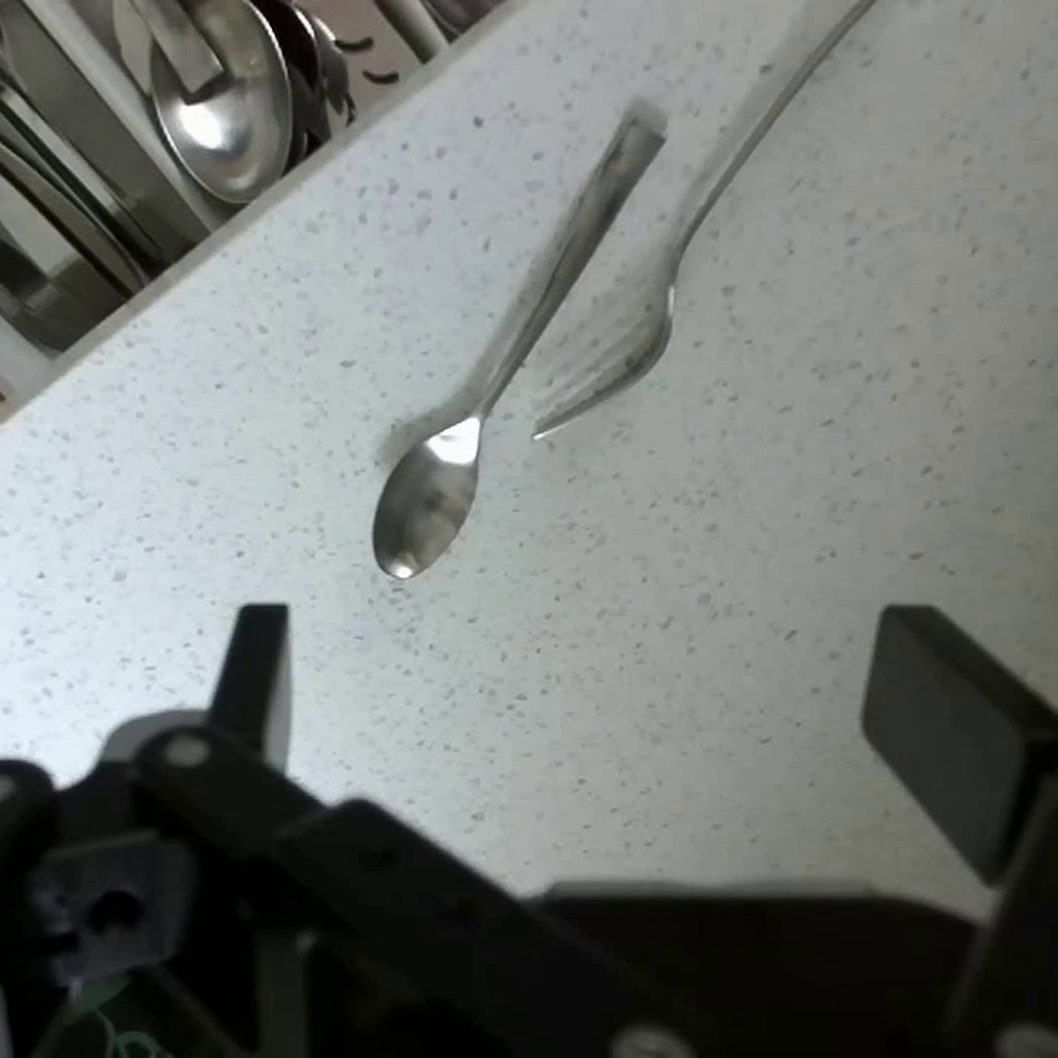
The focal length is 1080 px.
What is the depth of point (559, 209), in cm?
35.5
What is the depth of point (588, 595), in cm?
42.8
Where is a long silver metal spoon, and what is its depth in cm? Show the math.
Position in the image: (429, 490)
Edges: (388, 572), (634, 104)
Apparent span = √((634 - 388)² + (572 - 104)²) = 529 px
Actual span ≈ 17.8 cm
Depth = focal length · actual span / apparent span = 1080 · 17.8 / 529 = 36.3 cm
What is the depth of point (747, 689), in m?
0.46
